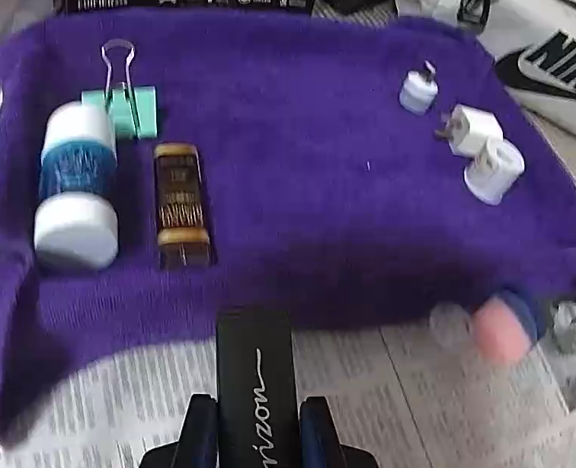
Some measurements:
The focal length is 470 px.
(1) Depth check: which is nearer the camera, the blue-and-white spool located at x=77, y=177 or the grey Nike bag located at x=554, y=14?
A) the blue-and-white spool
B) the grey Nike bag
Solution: A
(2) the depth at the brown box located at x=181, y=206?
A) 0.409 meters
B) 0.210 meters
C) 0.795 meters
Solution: B
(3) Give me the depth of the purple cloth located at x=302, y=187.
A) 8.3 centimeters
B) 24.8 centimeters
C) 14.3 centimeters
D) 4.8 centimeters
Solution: B
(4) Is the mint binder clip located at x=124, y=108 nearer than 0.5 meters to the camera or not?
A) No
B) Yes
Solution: B
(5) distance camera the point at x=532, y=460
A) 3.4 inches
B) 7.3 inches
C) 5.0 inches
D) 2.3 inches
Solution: B
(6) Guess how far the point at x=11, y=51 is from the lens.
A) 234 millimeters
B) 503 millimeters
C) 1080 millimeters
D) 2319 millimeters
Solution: A
